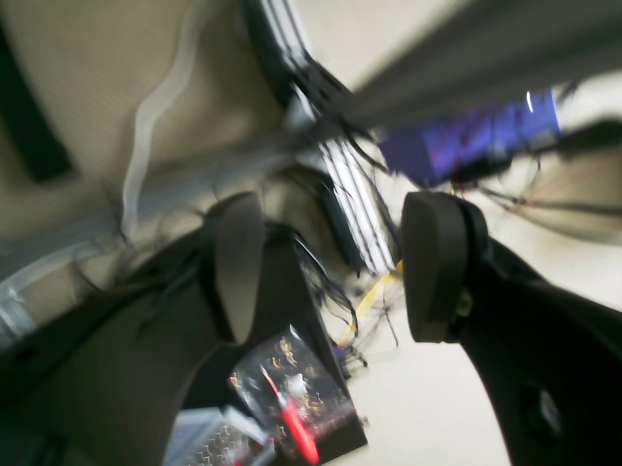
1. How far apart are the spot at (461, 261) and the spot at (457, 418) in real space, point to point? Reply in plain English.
Between the spot at (461, 261) and the spot at (457, 418), the distance is 38.4 centimetres.
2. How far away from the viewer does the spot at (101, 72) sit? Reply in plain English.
The distance from the camera to the spot at (101, 72) is 29.2 centimetres.
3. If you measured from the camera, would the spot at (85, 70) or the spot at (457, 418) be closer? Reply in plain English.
Out of the spot at (85, 70) and the spot at (457, 418), closest to the camera is the spot at (85, 70).
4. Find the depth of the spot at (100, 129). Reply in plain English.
The camera sees the spot at (100, 129) at a depth of 30.0 centimetres.
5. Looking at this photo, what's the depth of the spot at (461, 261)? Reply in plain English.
Relative to the camera, the spot at (461, 261) sits at a depth of 7.9 centimetres.
